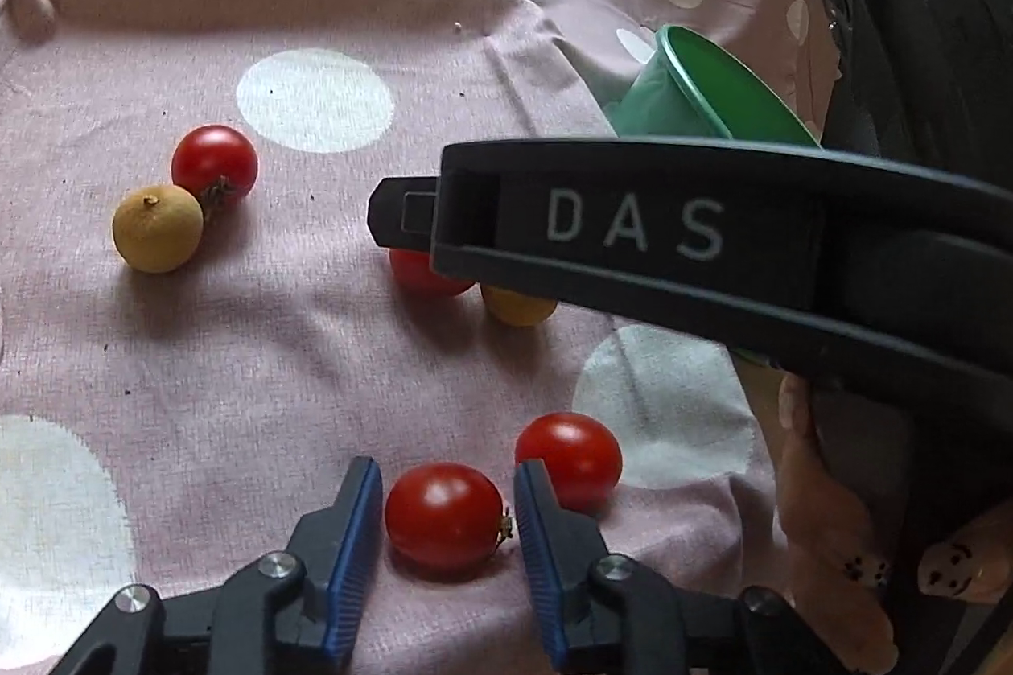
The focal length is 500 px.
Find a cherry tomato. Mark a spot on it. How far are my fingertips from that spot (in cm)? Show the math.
Where the fingertips would meet: pixel (455, 478), depth ≈ 13.1 cm
Cherry tomato: pixel (444, 520), depth ≈ 10.7 cm
Ahead = object depth − fingertip depth = 10.7 − 13.1 = -2.4 cm
Right of the fingertips ≈ -0.2 cm
Down from the fingertips ≈ 0.4 cm
Distance = √(ahead² + right² + down²) = √((-2.4)² + (-0.2)² + 0.4²) = 2.4 cm
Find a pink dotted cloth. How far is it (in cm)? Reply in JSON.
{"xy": [294, 346], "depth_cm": 13.5}
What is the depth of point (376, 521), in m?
0.110
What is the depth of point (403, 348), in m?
0.149
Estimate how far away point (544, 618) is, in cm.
7.8
